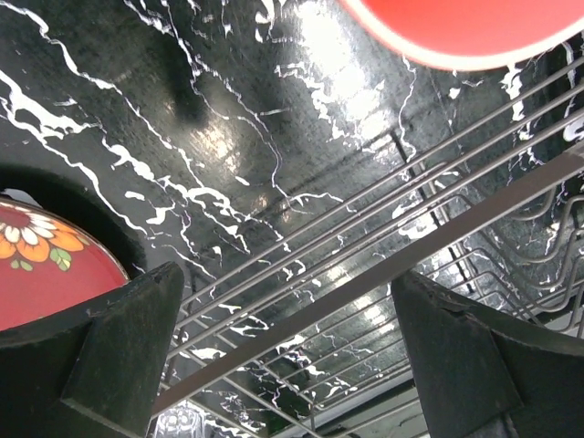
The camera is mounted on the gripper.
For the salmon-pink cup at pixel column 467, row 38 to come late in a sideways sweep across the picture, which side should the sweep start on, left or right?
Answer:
Left.
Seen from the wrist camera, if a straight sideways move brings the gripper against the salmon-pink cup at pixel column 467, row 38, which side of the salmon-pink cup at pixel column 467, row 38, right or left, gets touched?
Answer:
Left.
